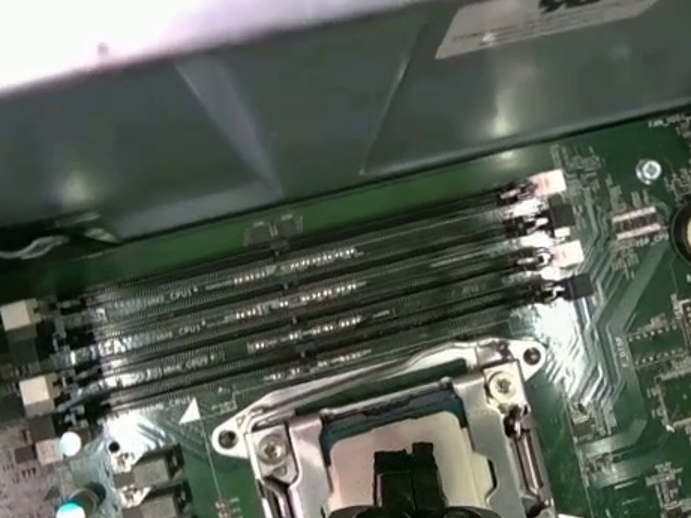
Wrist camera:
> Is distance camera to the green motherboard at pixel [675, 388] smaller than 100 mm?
nope
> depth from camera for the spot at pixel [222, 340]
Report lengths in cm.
I'd say 17.6 cm.
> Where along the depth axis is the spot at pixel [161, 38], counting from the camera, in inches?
Around 1.2 in.
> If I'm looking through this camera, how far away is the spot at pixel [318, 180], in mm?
159 mm.
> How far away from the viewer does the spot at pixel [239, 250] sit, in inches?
Roughly 6.9 in from the viewpoint.
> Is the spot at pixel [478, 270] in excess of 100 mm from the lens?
yep
